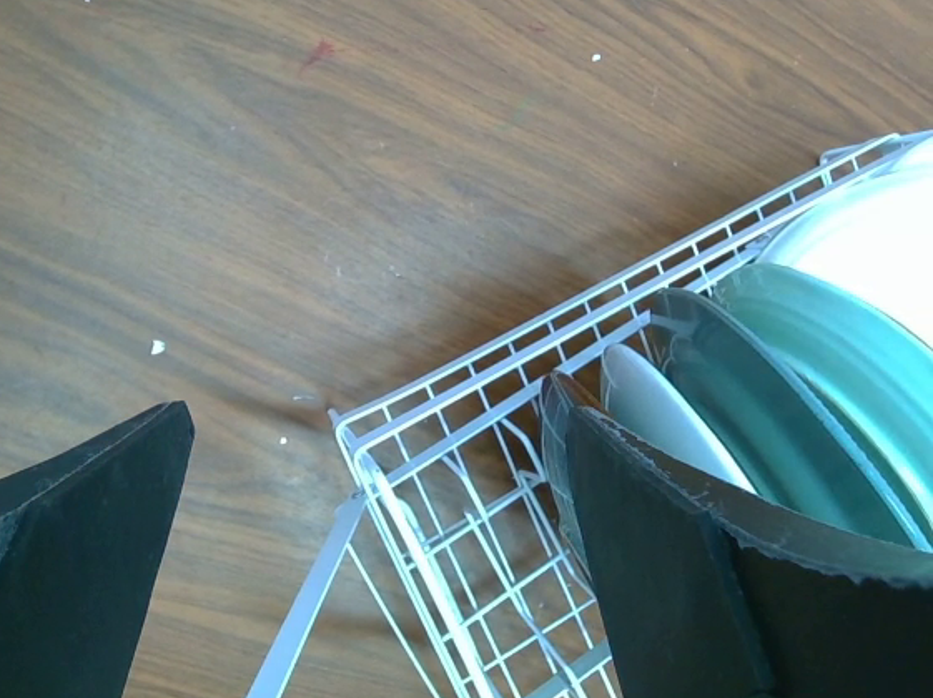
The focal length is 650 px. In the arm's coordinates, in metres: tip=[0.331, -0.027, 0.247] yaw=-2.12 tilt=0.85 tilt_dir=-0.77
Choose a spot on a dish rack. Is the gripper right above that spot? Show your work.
Dish rack: at (464, 477)
Spot straight below the gripper: (294, 348)
Gap right in the picture ≈ 0.104 m
Gap up in the picture ≈ -0.082 m
Picture right, in the arm's axes = (cos(yaw), sin(yaw)) = (cos(-2.12), sin(-2.12)) = (-0.522, -0.853)
Picture up, in the arm's axes = (-sin(yaw), cos(yaw)) = (0.853, -0.522)
Move = gap right × picture right + gap up × picture up = 0.104 × (-0.522, -0.853) + (-0.082) × (0.853, -0.522) = (-0.124, -0.046) m
New position = tip + move = (0.331, -0.027) + (-0.124, -0.046) = (0.207, -0.073) m
Length of the move = √((-0.124)² + (-0.046)²) = 0.132 m
Lined up (within 0.02 m)? 0.132 ≥ 0.02, so no
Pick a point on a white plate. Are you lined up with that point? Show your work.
White plate: at (639, 398)
Spot straight below the gripper: (294, 348)
Gap right in the picture ≈ 0.140 m
Gap up in the picture ≈ -0.015 m
Picture right, in the arm's axes = (cos(yaw), sin(yaw)) = (cos(-2.12), sin(-2.12)) = (-0.522, -0.853)
Picture up, in the arm's axes = (-sin(yaw), cos(yaw)) = (0.853, -0.522)
Move = gap right × picture right + gap up × picture up = 0.140 × (-0.522, -0.853) + (-0.015) × (0.853, -0.522) = (-0.086, -0.112) m
New position = tip + move = (0.331, -0.027) + (-0.086, -0.112) = (0.245, -0.139) m
Length of the move = √((-0.086)² + (-0.112)²) = 0.141 m
Lined up (within 0.02 m)? 0.141 ≥ 0.02, so no
